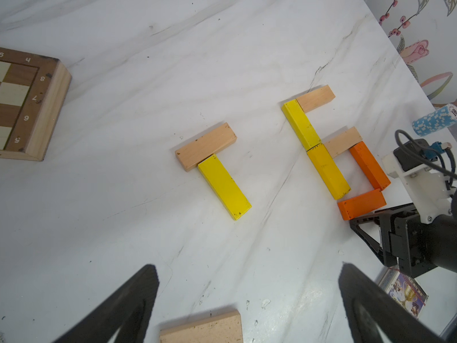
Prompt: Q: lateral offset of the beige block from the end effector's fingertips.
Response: Left 5.4 centimeters.

